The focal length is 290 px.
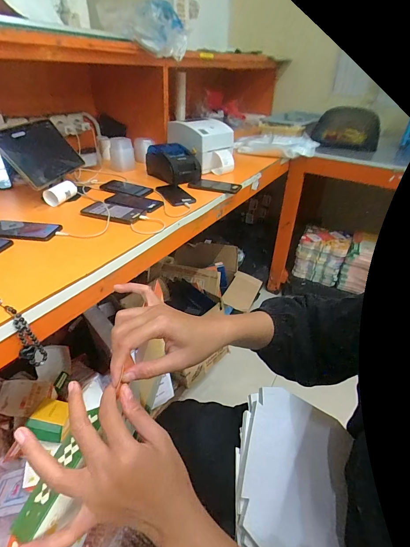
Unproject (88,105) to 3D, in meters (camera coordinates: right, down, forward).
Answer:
(-0.466, -0.672, 1.174)

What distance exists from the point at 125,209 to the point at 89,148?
0.665 metres

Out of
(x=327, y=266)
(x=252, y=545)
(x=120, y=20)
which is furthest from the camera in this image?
(x=327, y=266)

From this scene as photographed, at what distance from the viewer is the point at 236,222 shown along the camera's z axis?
2.306 meters

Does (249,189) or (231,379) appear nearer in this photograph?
(231,379)

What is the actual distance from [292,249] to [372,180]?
2.219 feet

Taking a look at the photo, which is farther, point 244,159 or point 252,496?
point 244,159

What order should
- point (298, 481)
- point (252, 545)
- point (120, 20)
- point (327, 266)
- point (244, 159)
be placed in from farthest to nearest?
point (327, 266), point (244, 159), point (120, 20), point (298, 481), point (252, 545)

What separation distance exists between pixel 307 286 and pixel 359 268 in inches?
12.37

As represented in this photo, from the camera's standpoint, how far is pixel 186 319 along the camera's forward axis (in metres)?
0.317

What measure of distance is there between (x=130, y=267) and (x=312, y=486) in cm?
51.3

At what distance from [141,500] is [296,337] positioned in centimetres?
26.0

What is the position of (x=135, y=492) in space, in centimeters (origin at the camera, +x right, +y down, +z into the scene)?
(-5.4, 17.1, 22.9)

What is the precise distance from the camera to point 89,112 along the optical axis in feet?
4.026

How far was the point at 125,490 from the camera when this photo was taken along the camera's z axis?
0.746 feet

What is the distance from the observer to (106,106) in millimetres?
1192

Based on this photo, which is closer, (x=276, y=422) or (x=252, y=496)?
(x=252, y=496)

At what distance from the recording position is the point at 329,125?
1506 millimetres

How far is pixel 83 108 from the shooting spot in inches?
46.75

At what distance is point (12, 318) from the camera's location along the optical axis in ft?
1.537

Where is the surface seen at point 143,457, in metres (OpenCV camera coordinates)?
(-0.050, 0.148, 0.236)

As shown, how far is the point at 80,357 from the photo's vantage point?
1201 mm

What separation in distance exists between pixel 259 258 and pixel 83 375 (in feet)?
3.973
